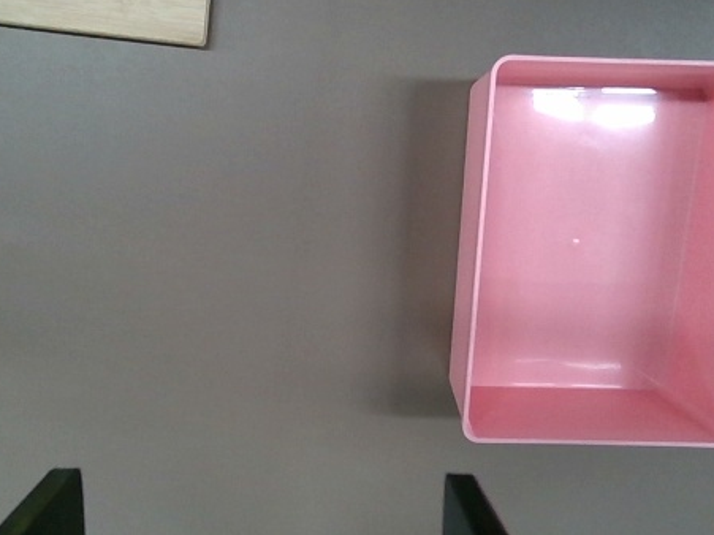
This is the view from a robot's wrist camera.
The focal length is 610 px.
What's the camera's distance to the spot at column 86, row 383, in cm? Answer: Looks like 60.9 cm.
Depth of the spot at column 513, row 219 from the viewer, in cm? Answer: Estimated at 60.0 cm.
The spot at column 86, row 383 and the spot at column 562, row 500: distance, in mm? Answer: ~516 mm
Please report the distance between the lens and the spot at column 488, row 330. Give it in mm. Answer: 622 mm from the camera.
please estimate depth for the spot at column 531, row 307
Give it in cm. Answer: It's 62.0 cm away.
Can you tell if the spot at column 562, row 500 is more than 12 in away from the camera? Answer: Yes
